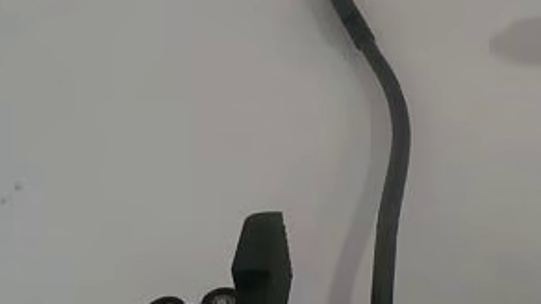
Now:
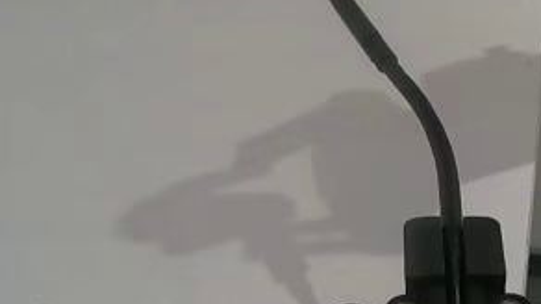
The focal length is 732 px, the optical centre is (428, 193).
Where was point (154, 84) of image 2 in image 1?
out of view
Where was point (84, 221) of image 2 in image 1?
[241, 161]
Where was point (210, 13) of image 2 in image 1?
out of view
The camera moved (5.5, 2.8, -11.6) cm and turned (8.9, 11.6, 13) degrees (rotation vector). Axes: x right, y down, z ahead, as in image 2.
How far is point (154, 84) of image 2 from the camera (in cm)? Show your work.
In image 1: out of view, so can't triangulate
Estimated depth ≈ 38.2 cm
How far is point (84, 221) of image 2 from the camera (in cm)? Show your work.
In image 1: (241, 161)
Lens distortion: small
Without the rotation = (241, 161) rotated by (-8.9, -11.6, -13) degrees = (81, 341)
Parallax in y = 341 − 221 = 120 px
Pixels from centre = 341 − 193 = 148 px
Depth = (focal length × move down − pixels from centre × move ahead) / parallax = (732 × 2.8 − 148 × (-11.6)) / 120 = (2049.6 − (-1716.8)) / 120 = 3766.4 / 120 = 31.4 cm
